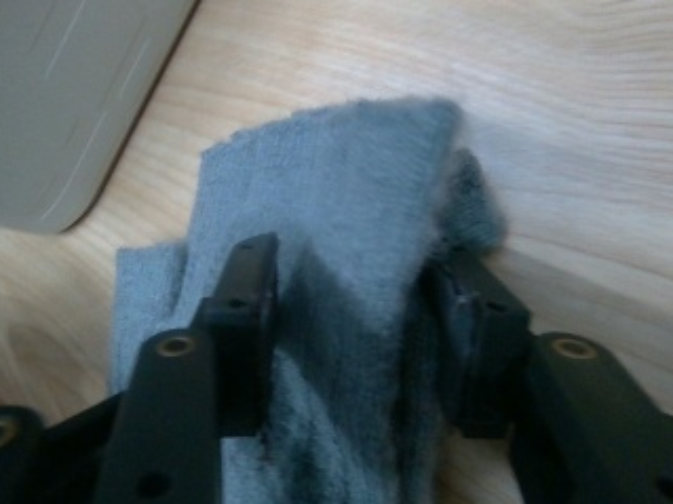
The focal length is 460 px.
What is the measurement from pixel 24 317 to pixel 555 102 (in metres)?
0.21

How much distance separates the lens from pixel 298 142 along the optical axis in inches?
4.25

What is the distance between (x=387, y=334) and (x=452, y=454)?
27mm

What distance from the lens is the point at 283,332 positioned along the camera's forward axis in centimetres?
9.6

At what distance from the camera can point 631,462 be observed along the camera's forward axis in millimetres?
50

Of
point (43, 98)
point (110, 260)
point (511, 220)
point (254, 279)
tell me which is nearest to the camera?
point (254, 279)

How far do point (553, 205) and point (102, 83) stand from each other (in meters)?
0.15

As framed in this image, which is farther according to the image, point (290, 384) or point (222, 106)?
point (222, 106)

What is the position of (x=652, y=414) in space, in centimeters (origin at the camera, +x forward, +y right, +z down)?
(5.8, 3.8, 2.0)

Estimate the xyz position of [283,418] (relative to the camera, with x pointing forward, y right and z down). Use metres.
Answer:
(0.092, -0.011, 0.034)

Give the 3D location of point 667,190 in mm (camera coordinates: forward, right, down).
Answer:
(97, 66, -12)

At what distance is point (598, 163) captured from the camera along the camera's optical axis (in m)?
0.10

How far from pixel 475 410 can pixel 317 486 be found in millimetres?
34

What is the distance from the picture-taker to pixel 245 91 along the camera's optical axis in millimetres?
157

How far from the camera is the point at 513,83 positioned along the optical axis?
0.12 meters

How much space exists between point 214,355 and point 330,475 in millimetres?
37

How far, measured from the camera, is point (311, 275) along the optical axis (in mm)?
95

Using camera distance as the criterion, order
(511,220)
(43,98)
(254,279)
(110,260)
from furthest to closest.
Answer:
1. (110,260)
2. (43,98)
3. (511,220)
4. (254,279)

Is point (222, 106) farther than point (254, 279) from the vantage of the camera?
Yes

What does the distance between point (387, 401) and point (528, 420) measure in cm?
2.4

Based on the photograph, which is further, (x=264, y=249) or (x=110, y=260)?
(x=110, y=260)

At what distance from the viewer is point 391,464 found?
0.08m

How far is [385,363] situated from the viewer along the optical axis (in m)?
0.08
